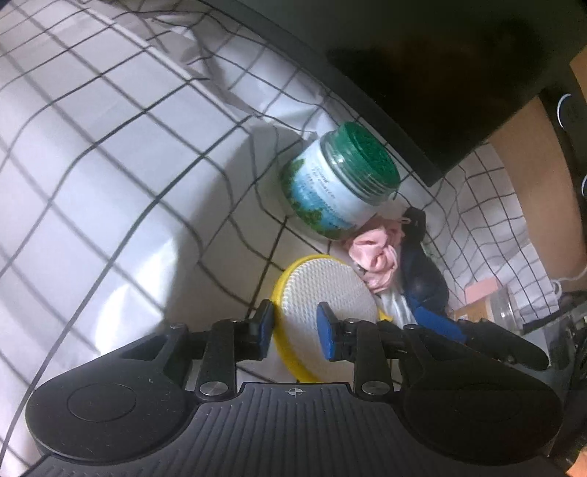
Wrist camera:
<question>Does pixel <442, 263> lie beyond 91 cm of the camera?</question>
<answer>No.</answer>
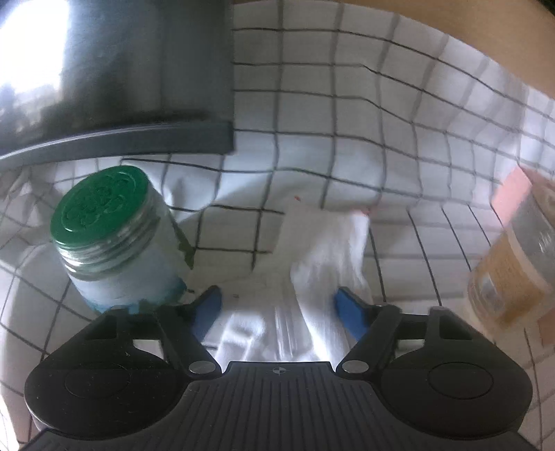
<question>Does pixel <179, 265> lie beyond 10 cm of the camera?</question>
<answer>Yes.</answer>
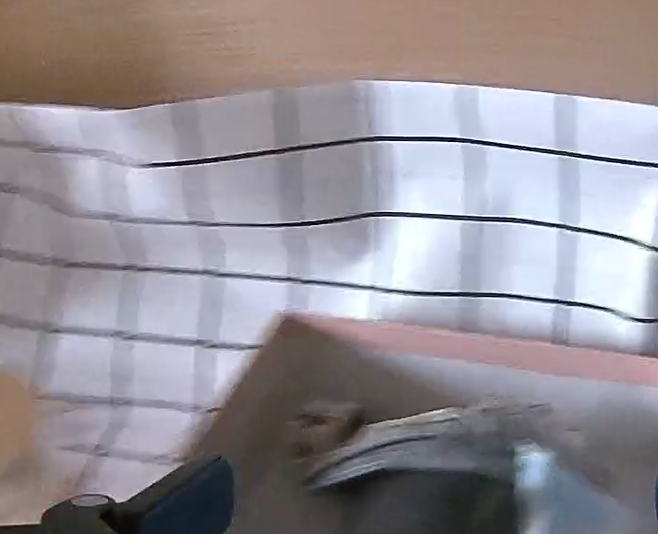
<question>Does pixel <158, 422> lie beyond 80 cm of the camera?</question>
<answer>No.</answer>
